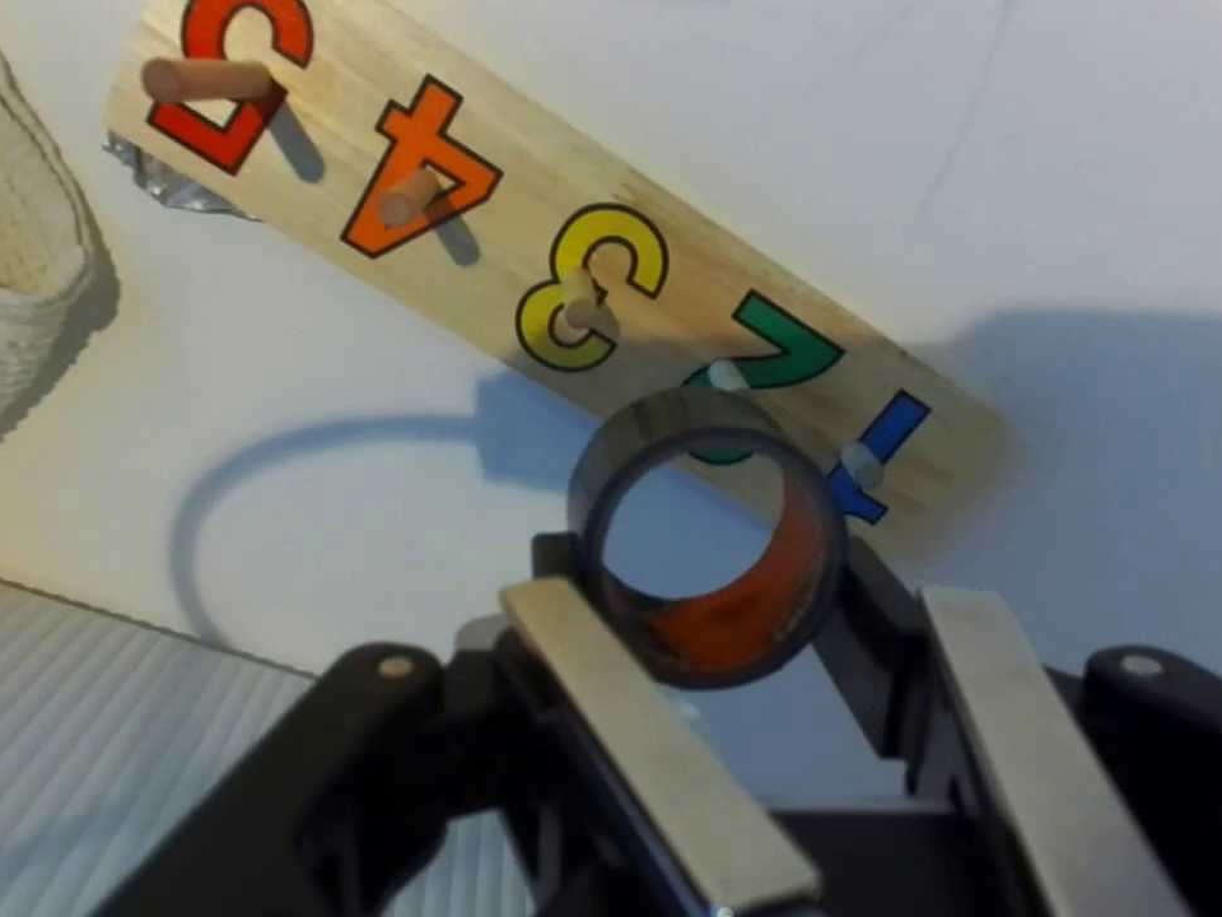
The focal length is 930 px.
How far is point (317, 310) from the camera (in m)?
0.23
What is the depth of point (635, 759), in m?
0.09
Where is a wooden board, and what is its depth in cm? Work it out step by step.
Pixel: (382, 106)
Endpoints: (492, 355), (611, 154)
Size in pixels = √((611 - 492)² + (355 - 154)²) = 234 px
Actual size ≈ 5.3 cm
Depth = focal length × actual size / size in pixels = 930 × 5.3 / 234 = 21.1 cm
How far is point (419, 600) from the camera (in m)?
0.27
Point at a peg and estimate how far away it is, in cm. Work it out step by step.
Pixel: (410, 195)
Endpoints: (382, 218), (437, 177)
Size in pixels = √((437 - 382)² + (218 - 177)²) = 69 px
Actual size ≈ 1.5 cm
Depth = focal length × actual size / size in pixels = 930 × 1.5 / 69 = 20.2 cm
